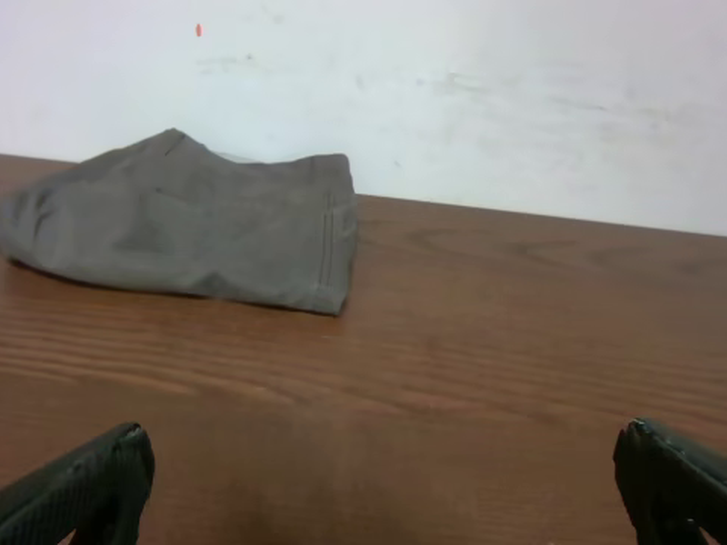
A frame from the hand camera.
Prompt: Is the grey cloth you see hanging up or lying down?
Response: Lying down

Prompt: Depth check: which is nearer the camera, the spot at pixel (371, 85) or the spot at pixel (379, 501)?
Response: the spot at pixel (379, 501)

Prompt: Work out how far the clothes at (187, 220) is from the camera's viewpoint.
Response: around 47.0 centimetres

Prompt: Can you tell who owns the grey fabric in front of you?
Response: No, I can't tell who owns it from the image.

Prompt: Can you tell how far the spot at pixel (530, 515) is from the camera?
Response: around 26.5 centimetres

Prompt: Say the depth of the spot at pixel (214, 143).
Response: around 58.6 centimetres

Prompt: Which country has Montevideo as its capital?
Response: Uruguay

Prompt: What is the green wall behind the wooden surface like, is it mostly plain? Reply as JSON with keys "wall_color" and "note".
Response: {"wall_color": "white", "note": "The wall is not green; it is white and mostly plain, with a few faint marks."}

